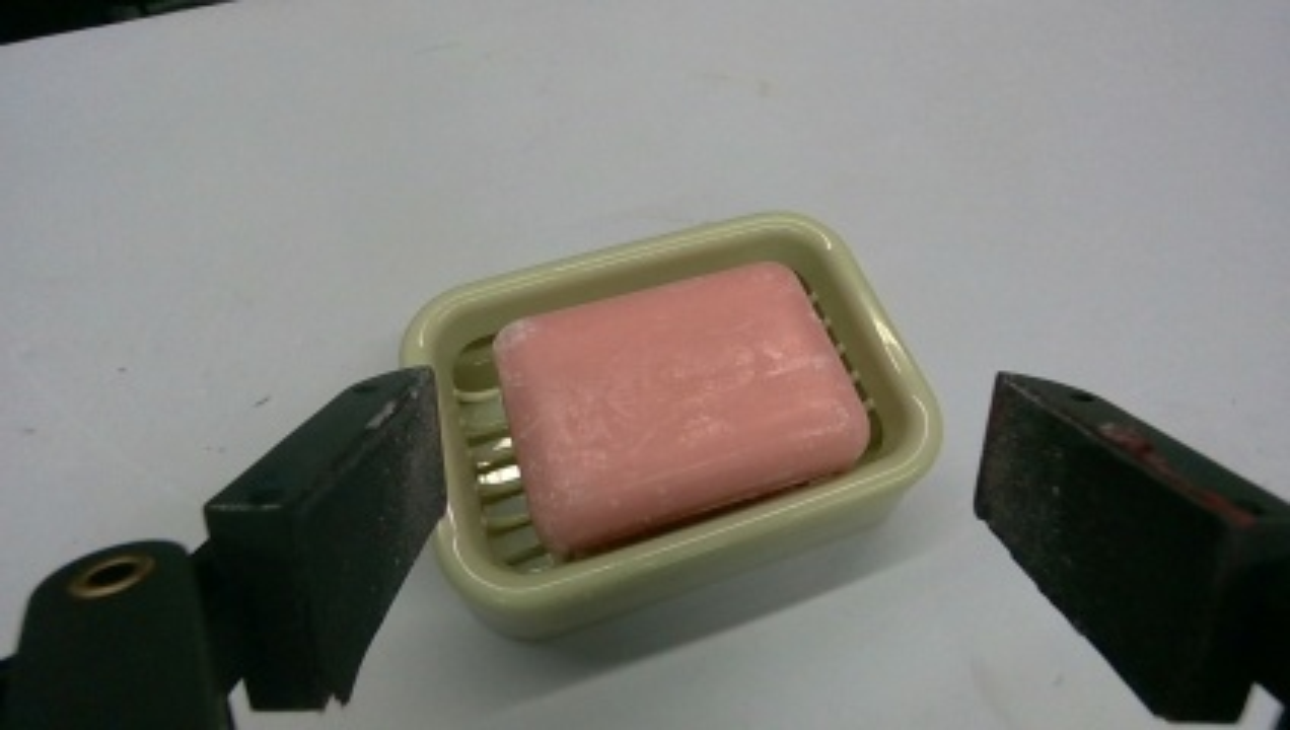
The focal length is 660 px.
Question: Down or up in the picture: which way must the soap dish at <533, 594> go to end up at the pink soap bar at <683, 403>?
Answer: Up.

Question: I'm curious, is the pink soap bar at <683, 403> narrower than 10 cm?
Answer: Yes.

